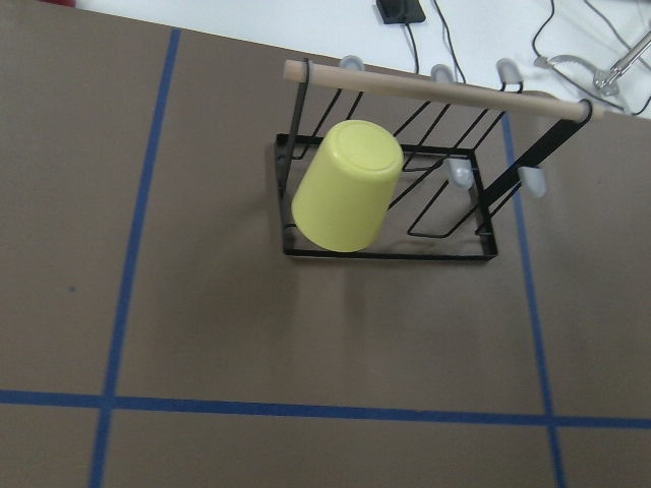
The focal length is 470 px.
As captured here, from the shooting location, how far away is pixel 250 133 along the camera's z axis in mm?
505

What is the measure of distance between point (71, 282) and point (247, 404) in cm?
19.2

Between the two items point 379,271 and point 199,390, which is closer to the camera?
point 199,390

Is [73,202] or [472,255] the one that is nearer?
[73,202]

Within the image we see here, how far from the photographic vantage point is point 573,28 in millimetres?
815

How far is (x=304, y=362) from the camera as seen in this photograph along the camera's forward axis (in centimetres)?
42.8

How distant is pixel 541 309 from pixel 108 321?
417 millimetres

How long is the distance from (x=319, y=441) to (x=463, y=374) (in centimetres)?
14.8

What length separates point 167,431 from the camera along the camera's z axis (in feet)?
1.285

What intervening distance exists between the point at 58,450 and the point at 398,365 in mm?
293

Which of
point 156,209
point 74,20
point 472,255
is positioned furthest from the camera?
point 74,20

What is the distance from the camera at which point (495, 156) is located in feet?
1.786

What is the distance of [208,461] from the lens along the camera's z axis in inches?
15.29

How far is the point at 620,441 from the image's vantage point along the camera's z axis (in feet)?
1.453

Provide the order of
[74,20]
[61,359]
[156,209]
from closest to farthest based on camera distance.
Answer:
[61,359] < [156,209] < [74,20]

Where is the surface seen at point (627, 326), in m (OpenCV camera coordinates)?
(0.313, 0.084, 0.488)

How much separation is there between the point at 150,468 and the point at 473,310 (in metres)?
0.323

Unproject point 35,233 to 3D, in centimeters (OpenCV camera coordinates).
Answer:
(-26.8, -1.2, 43.4)

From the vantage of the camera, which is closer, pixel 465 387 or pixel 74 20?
pixel 465 387

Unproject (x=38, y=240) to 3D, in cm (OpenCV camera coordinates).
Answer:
(-26.3, -0.5, 43.2)

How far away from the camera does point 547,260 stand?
50.3 cm

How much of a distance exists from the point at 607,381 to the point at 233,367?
0.363m

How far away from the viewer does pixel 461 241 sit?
49.5 cm
